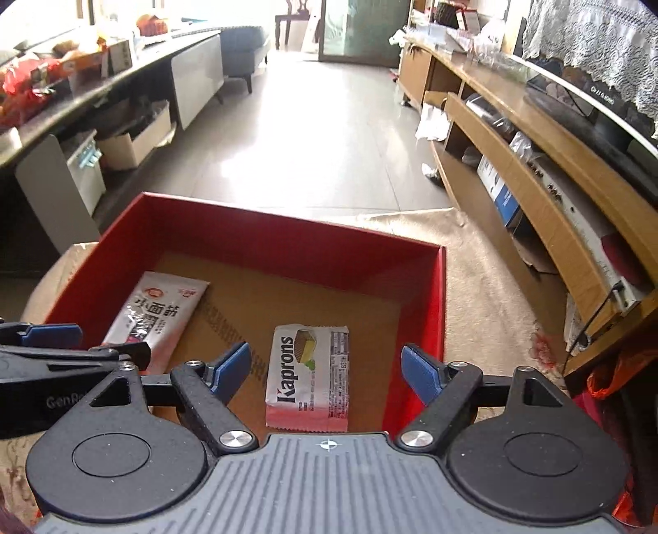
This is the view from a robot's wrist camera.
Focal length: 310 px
Q1. Depth-wise, which is further back, the spot at pixel (x=253, y=498) or the pale tiled floor at (x=321, y=144)?
A1. the pale tiled floor at (x=321, y=144)

Q2. Of the two, the spot at pixel (x=312, y=58) and the spot at pixel (x=545, y=157), which one is farther back?
A2. the spot at pixel (x=312, y=58)

Q3. Compare the spot at pixel (x=251, y=54) with the spot at pixel (x=456, y=172): which one is closer to the camera?
A3. the spot at pixel (x=456, y=172)

Q4. From the camera's viewpoint, is the spot at pixel (x=430, y=77) closer in than the spot at pixel (x=376, y=395)?
A4. no

